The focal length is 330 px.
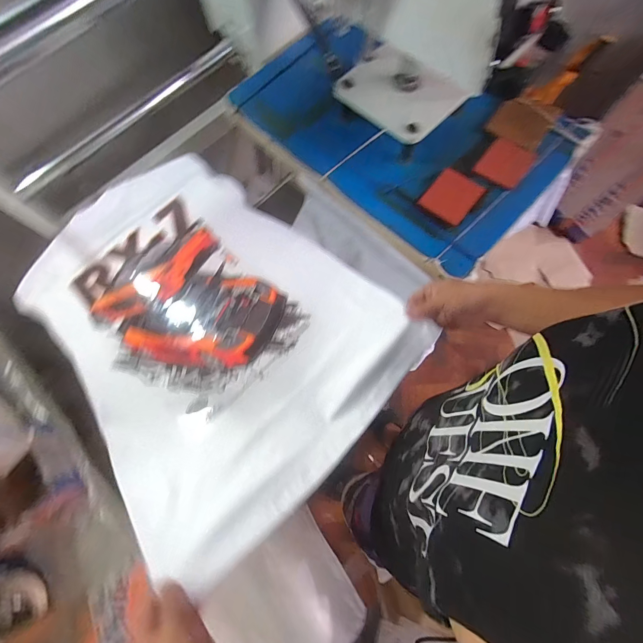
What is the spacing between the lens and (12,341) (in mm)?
788

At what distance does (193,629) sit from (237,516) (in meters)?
0.11

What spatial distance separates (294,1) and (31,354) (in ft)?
3.16

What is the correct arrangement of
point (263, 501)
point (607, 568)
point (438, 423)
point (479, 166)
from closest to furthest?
1. point (607, 568)
2. point (438, 423)
3. point (263, 501)
4. point (479, 166)

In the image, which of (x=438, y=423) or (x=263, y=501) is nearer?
(x=438, y=423)

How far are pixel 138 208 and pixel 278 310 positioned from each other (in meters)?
0.39

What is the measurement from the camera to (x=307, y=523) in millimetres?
850

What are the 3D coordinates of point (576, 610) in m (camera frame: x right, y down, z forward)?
(0.121, 0.137, 0.155)

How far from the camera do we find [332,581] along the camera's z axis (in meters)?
0.79

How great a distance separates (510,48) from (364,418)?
53.2cm

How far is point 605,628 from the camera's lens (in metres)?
0.14

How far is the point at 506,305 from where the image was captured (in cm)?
45.0

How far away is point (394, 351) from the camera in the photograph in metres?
0.50

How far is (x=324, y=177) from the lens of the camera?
62.4cm

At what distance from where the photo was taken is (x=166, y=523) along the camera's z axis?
1.362ft

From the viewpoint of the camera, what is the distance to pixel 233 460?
18.69 inches

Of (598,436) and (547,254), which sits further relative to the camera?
(547,254)

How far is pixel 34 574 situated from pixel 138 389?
38.7 centimetres

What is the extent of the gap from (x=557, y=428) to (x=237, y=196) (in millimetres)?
651

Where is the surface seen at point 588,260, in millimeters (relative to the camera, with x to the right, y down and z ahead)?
(1279, -291, 1566)

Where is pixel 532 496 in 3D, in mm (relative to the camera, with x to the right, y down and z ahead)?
(130, 108, 201)

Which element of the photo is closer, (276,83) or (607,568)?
(607,568)

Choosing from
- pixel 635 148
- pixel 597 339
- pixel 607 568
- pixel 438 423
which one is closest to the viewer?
pixel 607 568
